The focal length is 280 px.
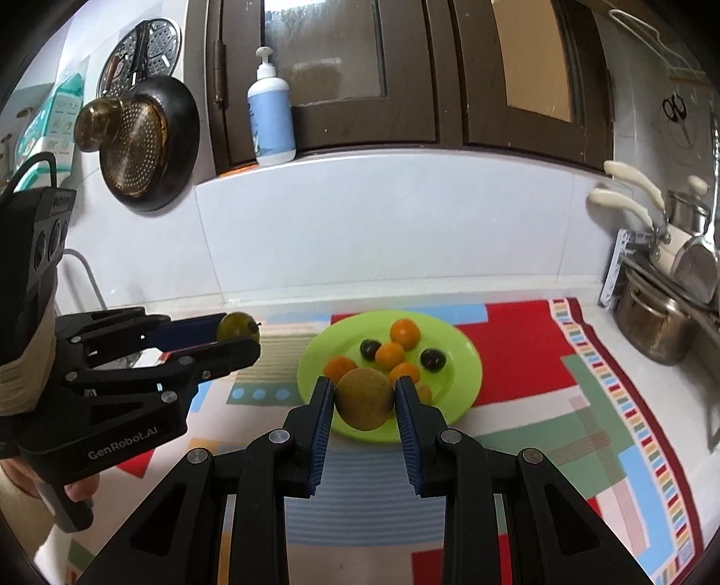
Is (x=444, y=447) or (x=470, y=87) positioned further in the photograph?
(x=470, y=87)

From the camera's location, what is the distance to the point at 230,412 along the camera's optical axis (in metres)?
0.29

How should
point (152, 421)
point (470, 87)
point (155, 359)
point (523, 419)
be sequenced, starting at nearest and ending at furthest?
point (152, 421) < point (523, 419) < point (470, 87) < point (155, 359)

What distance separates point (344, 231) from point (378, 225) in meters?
0.05

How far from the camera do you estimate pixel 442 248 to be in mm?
388

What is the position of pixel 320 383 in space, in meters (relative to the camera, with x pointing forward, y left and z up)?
(0.114, 0.019, -0.031)

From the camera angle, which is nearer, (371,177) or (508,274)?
(371,177)

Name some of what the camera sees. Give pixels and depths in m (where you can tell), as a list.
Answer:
- plate [464,365]: 0.312 m
- soap bottle [270,122]: 0.293 m
- colourful patterned mat [585,405]: 0.244 m
- pan [149,144]
- yellow-brown fruit [365,398]: 0.112 m

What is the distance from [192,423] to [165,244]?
0.980ft

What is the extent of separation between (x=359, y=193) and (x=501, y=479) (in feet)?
1.16

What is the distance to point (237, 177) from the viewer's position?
0.33 m

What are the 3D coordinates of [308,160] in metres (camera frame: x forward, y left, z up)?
(0.322, 0.073, 0.196)

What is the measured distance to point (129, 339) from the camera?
0.12m

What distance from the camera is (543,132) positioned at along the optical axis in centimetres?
32.9

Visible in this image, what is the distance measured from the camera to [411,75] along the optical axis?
0.30 metres

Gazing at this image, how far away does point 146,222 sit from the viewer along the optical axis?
34.8 centimetres

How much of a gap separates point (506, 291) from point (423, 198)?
0.20 metres

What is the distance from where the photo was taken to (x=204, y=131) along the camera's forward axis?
32.0 centimetres
